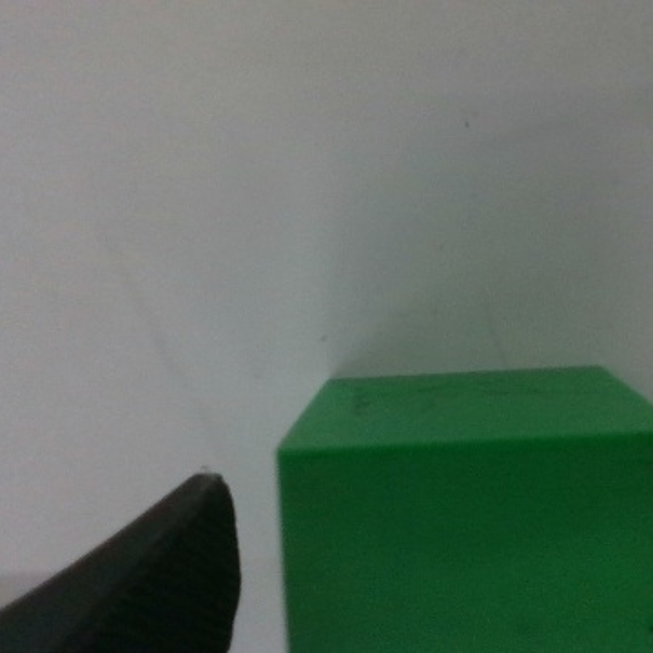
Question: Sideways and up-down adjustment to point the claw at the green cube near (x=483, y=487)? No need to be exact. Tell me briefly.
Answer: It needs 0cm to the left and 2cm up.

